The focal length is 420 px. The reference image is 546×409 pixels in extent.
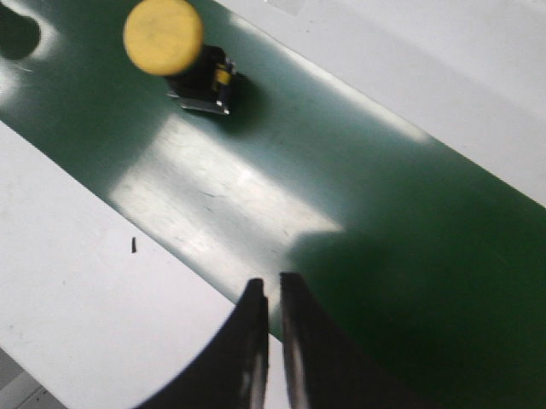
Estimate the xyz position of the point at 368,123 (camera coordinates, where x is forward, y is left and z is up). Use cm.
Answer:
(24.6, -5.8, 4.1)

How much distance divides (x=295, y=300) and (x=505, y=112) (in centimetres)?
27.9

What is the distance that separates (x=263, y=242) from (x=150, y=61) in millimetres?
123

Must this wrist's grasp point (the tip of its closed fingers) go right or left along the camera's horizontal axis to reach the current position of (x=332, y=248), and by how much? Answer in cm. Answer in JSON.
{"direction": "right", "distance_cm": 3.3}

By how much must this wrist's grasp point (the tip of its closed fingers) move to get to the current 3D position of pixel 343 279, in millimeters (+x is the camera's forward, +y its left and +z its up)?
(122, -38, -16)

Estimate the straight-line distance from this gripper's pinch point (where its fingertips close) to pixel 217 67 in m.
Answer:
0.121

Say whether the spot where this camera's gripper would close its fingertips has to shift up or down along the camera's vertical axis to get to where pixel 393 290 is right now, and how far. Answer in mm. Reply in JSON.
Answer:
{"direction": "down", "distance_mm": 21}

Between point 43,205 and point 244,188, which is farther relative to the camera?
point 43,205

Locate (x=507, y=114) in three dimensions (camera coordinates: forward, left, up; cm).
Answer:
(30.5, -17.1, 5.8)

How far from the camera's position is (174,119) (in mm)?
265

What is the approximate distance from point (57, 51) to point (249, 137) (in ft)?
0.480

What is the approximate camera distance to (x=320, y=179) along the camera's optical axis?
0.809 ft

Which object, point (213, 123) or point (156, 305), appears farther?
point (156, 305)

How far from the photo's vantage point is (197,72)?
0.181m

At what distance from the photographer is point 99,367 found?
326 millimetres

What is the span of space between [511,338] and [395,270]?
68mm

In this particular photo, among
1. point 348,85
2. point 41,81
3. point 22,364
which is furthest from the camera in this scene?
point 22,364

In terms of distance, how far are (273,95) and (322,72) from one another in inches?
1.28

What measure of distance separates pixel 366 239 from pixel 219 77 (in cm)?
12.0

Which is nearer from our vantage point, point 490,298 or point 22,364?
point 490,298

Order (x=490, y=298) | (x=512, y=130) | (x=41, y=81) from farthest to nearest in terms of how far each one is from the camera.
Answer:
(x=512, y=130) > (x=41, y=81) > (x=490, y=298)

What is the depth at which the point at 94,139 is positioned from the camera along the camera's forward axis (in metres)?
0.273

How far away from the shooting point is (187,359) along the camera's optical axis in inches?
12.52

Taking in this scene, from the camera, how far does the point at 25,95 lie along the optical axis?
283 millimetres

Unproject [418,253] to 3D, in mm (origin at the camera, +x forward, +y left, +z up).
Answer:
(235, -82, -33)

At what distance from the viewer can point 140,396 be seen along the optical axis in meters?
0.319

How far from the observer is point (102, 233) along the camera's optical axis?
1.110 feet
